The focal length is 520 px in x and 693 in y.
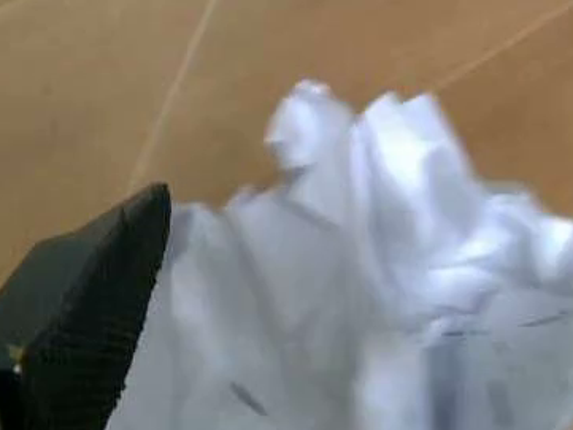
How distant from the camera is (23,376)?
0.238 ft

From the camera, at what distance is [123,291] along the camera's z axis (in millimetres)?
100

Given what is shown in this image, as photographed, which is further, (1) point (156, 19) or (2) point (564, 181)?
(1) point (156, 19)

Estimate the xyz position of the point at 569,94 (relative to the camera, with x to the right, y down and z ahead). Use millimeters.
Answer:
(131, -42, 226)

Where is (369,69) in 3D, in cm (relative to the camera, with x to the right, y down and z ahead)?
(4.0, -5.2, 24.5)

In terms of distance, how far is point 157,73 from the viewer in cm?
25.9

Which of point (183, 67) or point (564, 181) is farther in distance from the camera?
point (183, 67)

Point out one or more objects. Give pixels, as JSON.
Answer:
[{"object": "crumpled white paper", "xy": [372, 332]}]

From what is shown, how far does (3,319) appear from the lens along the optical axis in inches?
3.22

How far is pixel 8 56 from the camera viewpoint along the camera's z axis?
274 mm

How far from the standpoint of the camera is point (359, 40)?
25.2 centimetres

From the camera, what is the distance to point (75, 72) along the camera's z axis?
0.869 ft

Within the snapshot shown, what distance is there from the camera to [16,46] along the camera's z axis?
276 mm

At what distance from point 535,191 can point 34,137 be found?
0.748ft

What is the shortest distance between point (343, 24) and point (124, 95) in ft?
0.361

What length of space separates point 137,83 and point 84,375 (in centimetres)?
18.9

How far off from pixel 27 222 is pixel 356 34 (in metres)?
0.163
